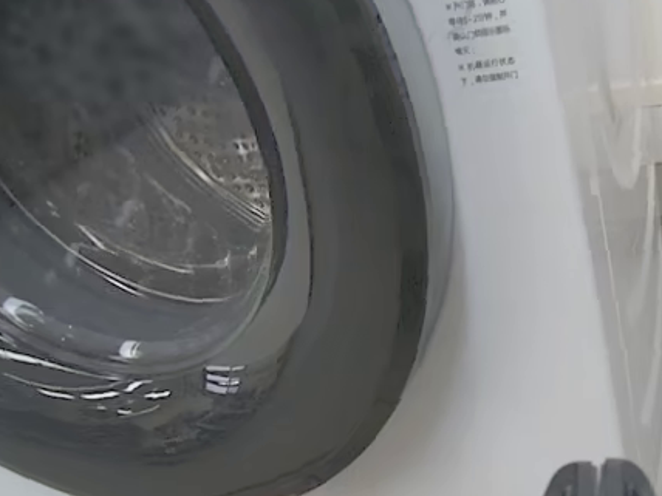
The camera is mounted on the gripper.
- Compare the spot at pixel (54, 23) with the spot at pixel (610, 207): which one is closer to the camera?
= spot at pixel (610, 207)
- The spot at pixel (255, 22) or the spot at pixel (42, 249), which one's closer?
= spot at pixel (255, 22)
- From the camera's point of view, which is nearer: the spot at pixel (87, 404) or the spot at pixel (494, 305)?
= spot at pixel (494, 305)
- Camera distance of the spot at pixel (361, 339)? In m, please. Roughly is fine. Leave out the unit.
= 0.42
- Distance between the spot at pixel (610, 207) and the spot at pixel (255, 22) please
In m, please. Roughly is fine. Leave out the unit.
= 0.21
